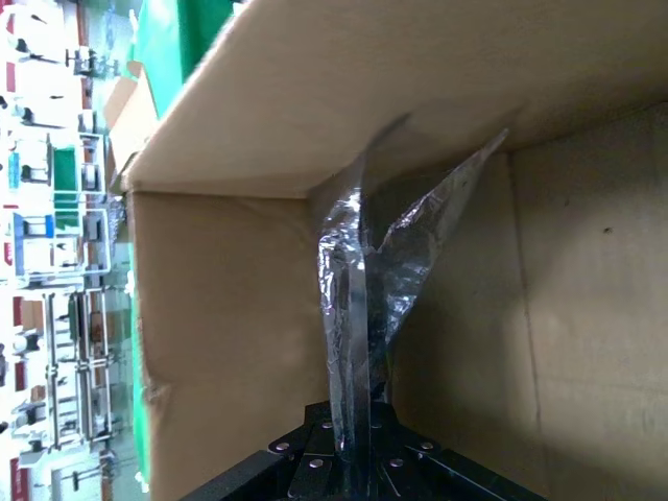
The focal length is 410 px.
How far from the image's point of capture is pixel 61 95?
6322 mm

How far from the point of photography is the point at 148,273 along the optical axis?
212mm

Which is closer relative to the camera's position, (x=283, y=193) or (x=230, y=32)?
(x=230, y=32)

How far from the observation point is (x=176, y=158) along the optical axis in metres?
0.18

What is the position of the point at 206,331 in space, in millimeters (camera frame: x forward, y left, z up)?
(227, 69, -46)

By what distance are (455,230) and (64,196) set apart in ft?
22.45

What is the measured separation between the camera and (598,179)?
0.586 ft

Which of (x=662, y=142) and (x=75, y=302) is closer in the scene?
(x=662, y=142)

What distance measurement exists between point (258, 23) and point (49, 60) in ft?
26.52

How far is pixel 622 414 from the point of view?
174 mm

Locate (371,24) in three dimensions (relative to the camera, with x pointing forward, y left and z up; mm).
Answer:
(99, -10, 54)

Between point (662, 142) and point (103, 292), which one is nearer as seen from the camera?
point (662, 142)

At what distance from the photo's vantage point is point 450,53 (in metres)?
0.11

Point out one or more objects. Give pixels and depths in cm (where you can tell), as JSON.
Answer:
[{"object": "bag", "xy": [360, 281]}, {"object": "box wall", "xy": [586, 313], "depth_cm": 18.5}]

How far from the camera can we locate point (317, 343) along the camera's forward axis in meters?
0.27

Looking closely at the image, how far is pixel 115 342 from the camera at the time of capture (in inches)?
220.80

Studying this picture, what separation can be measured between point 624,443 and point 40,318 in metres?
7.09

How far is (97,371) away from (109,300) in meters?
1.05
